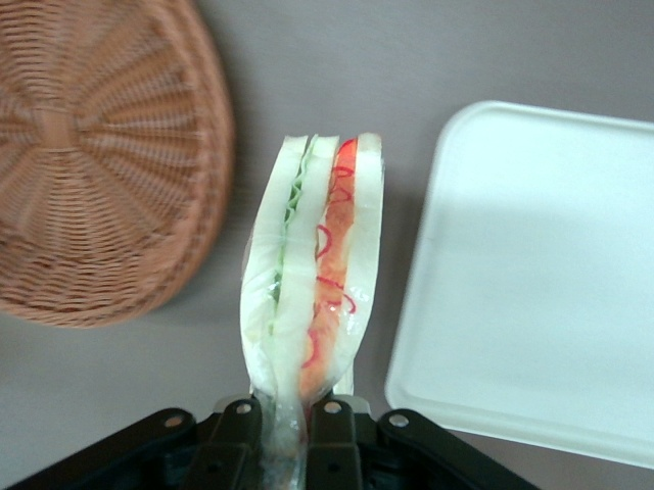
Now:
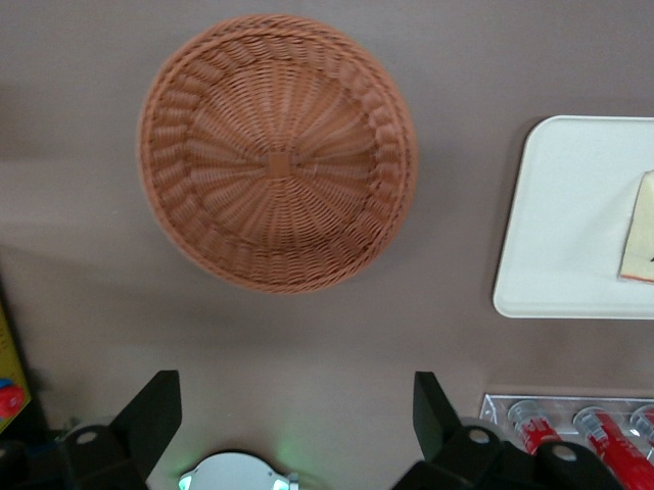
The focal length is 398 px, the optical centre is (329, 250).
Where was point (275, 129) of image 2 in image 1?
[50, 72]
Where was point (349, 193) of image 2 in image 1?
[161, 187]
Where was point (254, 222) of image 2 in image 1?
[33, 211]
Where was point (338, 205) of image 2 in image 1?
[146, 204]
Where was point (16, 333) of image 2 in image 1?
out of view
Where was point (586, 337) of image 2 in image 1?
[537, 470]
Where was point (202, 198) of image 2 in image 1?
out of view
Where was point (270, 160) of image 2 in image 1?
[45, 120]
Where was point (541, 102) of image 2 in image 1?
[468, 76]
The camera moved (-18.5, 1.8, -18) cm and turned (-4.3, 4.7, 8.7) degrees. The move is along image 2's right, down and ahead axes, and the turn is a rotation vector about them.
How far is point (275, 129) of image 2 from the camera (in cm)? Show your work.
In image 1: (50, 72)
Lens distortion: small
Without the rotation = (50, 72) rotated by (4.3, -4.7, -8.7) degrees = (-42, 73)
Disparity in x = -42 - 275 = -317 px
Pixels from centre = -42 - 329 = -371 px
Depth = (focal length * move right - pixels from centre * move ahead) / disparity = (398 * (-18.5) - (-371) * (-18)) / (-317) = (-7363 - 6678) / (-317) = -14041 / (-317) = 44.3 cm
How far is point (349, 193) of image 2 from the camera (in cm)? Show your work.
In image 1: (161, 187)
Lens distortion: small
Without the rotation = (161, 187) rotated by (4.3, -4.7, -8.7) degrees = (108, 183)
Disparity in x = 108 - 349 = -241 px
Pixels from centre = 108 - 329 = -221 px
Depth = (focal length * move right - pixels from centre * move ahead) / disparity = (398 * (-18.5) - (-221) * (-18)) / (-241) = (-7363 - 3978) / (-241) = -11341 / (-241) = 47.1 cm
